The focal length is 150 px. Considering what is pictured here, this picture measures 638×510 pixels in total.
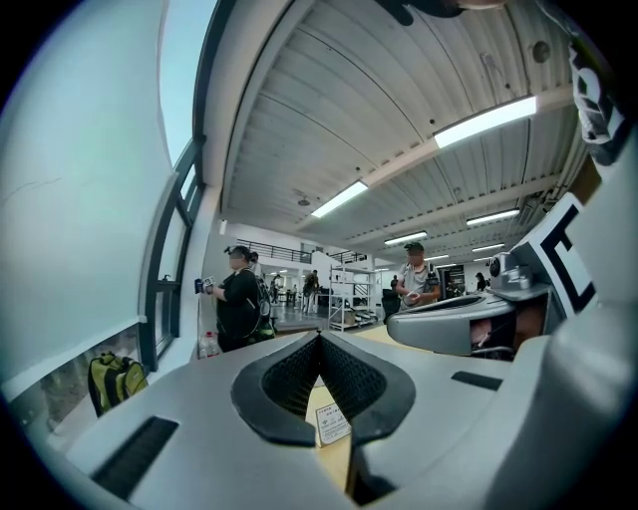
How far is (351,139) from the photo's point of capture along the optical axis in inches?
59.61

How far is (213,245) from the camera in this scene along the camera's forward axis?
188.5cm

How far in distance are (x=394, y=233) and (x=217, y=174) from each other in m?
4.221

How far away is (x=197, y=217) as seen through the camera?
5.799 feet

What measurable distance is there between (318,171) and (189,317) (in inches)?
106.23

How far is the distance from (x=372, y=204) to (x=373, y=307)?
11.039 feet

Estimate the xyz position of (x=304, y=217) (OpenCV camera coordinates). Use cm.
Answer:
(-31.8, -101.5, 358.2)

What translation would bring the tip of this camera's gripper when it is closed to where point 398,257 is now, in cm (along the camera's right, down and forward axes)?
(293.4, -12.0, 502.3)

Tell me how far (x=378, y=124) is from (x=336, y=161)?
75.6 cm

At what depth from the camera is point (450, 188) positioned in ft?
6.700

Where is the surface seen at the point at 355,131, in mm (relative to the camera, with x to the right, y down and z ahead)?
(432, -1463, 1401)

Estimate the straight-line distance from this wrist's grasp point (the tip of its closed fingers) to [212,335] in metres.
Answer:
2.125

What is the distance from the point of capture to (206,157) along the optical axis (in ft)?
4.620

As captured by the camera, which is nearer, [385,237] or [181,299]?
[181,299]

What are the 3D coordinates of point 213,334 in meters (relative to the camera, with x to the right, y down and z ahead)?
(-1.291, 0.935, 1.552)

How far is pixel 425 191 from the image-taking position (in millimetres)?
2266

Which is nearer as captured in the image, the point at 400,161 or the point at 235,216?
the point at 400,161

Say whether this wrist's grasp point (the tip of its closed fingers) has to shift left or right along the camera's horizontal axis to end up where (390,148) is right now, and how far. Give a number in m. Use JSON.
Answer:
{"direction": "right", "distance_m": 0.916}

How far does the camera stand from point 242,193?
2617 mm

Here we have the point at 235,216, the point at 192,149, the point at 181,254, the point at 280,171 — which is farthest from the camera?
the point at 235,216

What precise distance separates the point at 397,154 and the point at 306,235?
3020 mm

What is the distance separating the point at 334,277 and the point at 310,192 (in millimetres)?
2703

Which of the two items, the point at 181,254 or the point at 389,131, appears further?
the point at 181,254

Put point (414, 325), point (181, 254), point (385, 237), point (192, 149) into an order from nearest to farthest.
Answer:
point (414, 325) → point (192, 149) → point (181, 254) → point (385, 237)

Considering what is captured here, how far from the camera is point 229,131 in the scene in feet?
3.752

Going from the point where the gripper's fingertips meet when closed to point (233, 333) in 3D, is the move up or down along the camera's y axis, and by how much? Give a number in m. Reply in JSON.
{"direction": "down", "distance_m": 0.640}

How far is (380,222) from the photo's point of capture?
11.877 feet
